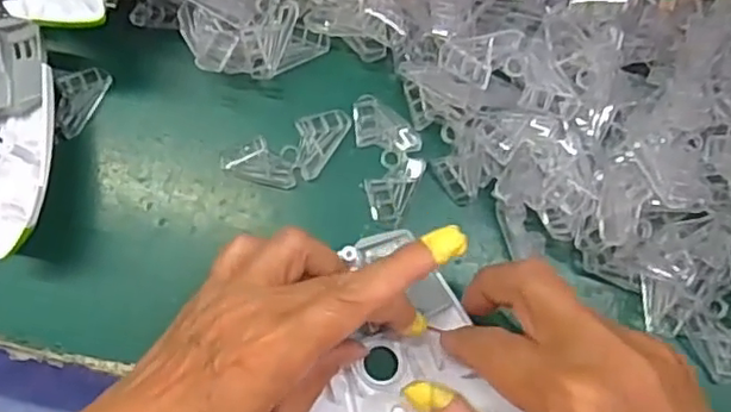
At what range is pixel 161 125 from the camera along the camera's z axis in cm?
34.1

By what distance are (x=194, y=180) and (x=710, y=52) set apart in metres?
0.251

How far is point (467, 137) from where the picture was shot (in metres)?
0.336

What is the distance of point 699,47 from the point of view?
1.107 feet

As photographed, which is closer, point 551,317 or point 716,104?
point 551,317

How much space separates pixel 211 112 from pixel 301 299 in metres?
0.129

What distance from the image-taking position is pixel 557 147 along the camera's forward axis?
13.05 inches

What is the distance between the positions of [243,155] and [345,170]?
5.1 centimetres

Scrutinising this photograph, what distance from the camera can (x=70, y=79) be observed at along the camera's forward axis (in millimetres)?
333

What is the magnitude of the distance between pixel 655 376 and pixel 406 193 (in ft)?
0.462

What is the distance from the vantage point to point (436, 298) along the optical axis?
1.067 feet

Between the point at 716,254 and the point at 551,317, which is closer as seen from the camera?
the point at 551,317

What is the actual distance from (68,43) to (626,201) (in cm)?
27.5

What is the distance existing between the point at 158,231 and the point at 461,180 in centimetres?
14.8

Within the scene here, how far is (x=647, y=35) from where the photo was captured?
0.342 meters

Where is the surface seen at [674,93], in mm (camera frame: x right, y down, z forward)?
(142, -53, 340)

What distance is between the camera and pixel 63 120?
0.330 meters

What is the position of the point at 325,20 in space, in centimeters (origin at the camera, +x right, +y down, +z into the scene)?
(-2.1, -9.2, 34.1)

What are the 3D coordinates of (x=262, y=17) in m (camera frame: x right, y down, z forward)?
(-0.050, -0.090, 0.323)

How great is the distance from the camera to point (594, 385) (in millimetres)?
237
